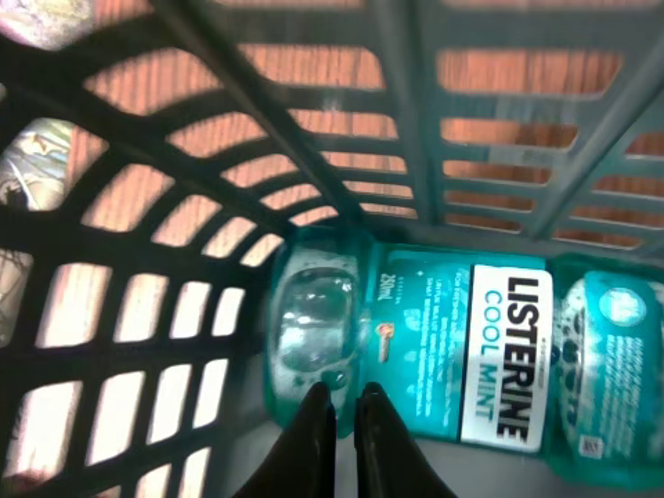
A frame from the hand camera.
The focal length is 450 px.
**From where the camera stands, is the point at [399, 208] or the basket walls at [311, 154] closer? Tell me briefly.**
The basket walls at [311, 154], I think.

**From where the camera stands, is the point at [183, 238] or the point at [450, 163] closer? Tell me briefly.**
The point at [450, 163], I think.

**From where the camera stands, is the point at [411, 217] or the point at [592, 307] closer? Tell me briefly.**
The point at [592, 307], I think.

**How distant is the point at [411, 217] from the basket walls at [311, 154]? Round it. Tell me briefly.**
Around 2 in, point to point.

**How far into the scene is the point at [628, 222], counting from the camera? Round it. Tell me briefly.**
About 5 in.

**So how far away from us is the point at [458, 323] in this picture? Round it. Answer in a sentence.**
The point at [458, 323] sits about 6 in away.

